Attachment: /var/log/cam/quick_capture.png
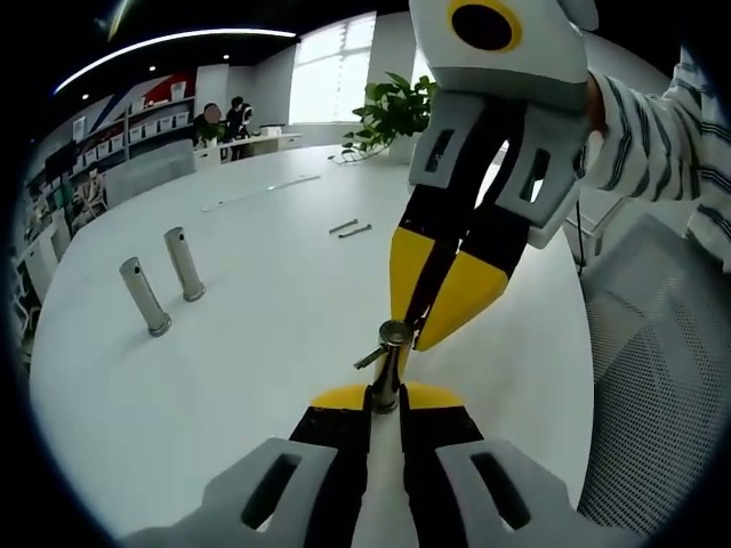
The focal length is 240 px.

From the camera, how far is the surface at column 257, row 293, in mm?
192

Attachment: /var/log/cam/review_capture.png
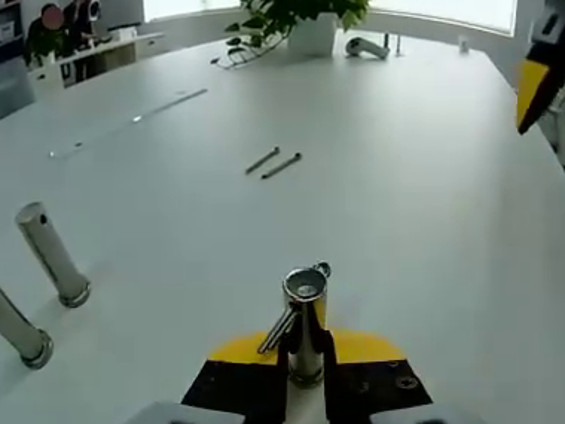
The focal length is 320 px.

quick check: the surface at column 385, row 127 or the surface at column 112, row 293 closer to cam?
surface at column 112, row 293

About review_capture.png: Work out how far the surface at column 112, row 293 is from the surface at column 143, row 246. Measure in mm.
45

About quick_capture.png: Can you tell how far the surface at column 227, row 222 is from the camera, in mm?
305

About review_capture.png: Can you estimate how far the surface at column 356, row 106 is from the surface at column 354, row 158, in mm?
166

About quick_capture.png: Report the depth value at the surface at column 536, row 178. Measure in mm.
78

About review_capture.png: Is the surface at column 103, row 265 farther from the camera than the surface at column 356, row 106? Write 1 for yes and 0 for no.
0

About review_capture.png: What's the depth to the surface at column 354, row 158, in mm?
299

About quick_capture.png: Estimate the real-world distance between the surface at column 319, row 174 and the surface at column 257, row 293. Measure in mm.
469

